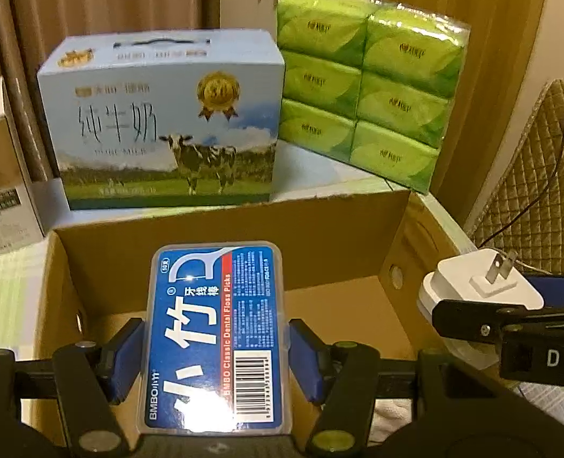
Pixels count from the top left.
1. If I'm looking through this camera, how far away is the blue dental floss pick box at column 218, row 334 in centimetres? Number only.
13.3
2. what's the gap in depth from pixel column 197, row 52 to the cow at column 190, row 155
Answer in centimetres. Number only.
6.1
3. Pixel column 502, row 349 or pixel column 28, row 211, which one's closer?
pixel column 502, row 349
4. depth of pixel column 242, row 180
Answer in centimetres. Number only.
49.2
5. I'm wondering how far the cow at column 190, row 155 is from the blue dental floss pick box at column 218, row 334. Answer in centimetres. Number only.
35.3
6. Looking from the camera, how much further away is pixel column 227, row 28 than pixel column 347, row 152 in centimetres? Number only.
53.1
